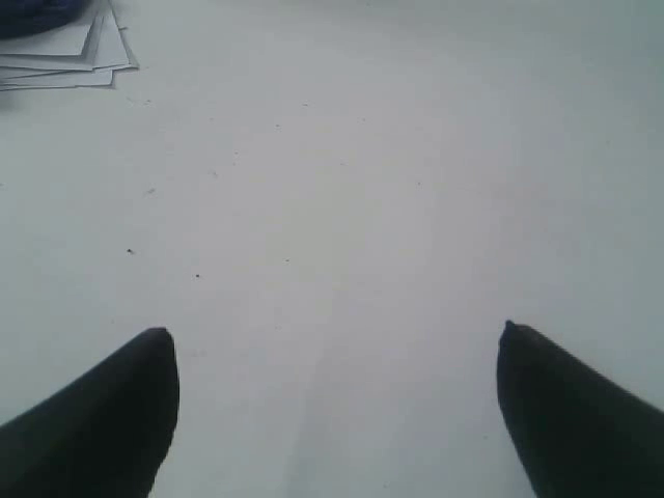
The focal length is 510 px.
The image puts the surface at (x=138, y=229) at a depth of 276 millimetres.
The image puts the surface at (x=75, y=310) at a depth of 243 millimetres.
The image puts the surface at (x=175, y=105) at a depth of 346 millimetres.
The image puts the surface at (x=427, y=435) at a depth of 220 millimetres.
